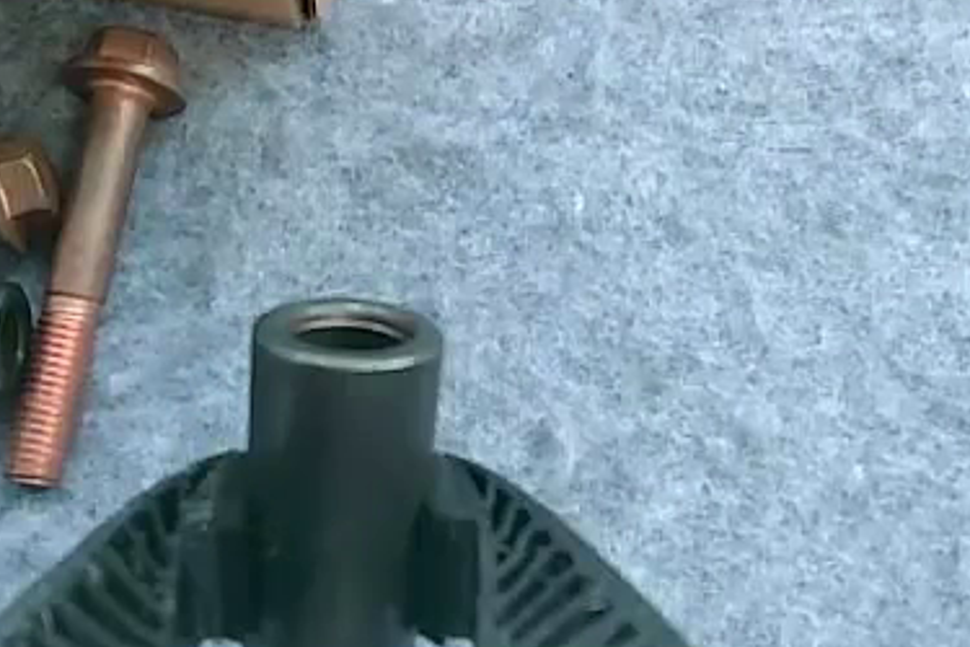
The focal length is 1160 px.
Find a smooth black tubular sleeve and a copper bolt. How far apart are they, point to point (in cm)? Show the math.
Smooth black tubular sleeve: pixel (337, 467), depth ≈ 11.4 cm
Copper bolt: pixel (125, 71), depth ≈ 19.1 cm
Difference across the image ≈ 6.8 cm
Depth difference = 19.1 - 11.4 = 7.7 cm
Straight-line distance = √(difference across the image² + depth difference²) = √(6.8² + 7.7²) = 10.3 cm
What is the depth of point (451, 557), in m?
0.117
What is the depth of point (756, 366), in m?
0.191
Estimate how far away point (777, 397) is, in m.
0.189
